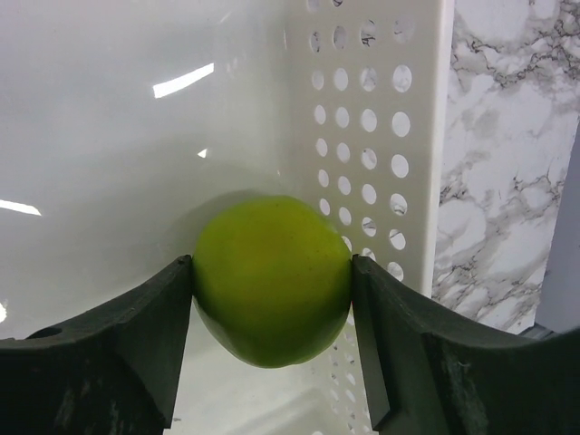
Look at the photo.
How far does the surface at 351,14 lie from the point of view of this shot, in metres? about 0.126 m
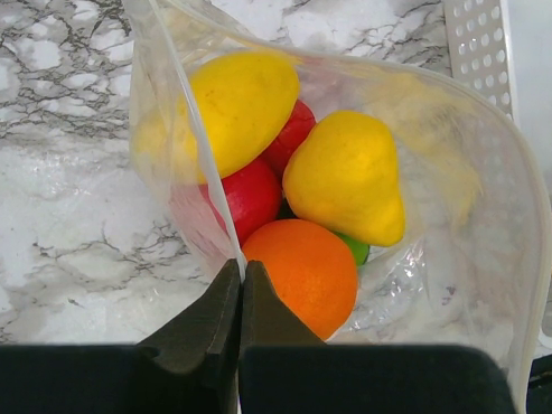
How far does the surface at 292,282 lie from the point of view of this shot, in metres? about 0.232 m
